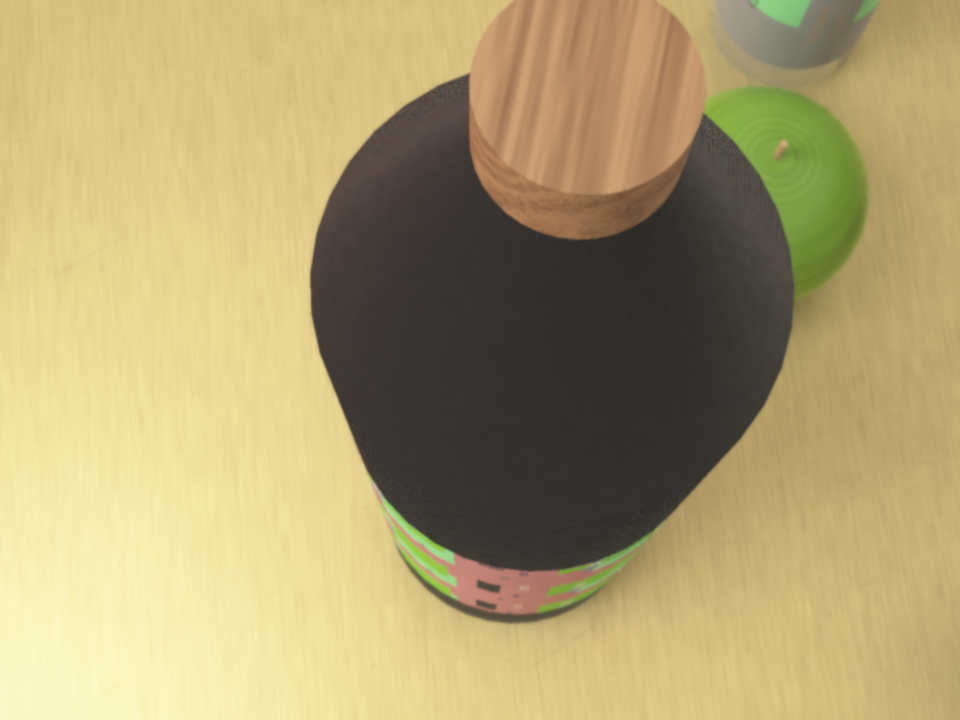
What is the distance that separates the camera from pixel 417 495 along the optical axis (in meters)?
0.26

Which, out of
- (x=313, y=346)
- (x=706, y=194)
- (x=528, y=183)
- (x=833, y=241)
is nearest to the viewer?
(x=528, y=183)

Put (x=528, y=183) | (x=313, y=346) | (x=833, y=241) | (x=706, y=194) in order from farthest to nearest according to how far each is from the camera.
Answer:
(x=313, y=346)
(x=833, y=241)
(x=706, y=194)
(x=528, y=183)

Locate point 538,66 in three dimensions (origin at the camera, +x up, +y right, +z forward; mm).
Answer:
(37, 7, 176)

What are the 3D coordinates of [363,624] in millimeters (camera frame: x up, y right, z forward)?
(-89, -39, 464)

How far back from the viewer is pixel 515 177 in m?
0.17

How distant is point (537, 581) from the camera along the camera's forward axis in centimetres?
33.5

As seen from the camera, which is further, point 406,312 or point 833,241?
point 833,241

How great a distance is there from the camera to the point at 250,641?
462 millimetres

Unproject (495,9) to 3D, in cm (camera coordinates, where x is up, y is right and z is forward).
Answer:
(13.3, 0.6, 52.4)

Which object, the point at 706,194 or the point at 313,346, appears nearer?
the point at 706,194

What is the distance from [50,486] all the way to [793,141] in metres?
0.27

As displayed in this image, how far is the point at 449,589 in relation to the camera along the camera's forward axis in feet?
1.33

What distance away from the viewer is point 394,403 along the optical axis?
23.3 cm

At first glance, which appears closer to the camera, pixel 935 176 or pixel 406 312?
pixel 406 312

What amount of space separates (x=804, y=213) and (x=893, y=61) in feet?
0.40

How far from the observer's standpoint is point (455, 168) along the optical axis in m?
0.20

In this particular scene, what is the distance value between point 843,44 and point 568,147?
350 millimetres

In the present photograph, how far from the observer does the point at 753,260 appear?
22.9 cm

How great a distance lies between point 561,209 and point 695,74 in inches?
0.95

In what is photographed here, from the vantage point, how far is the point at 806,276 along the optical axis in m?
0.45

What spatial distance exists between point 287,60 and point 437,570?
231 millimetres
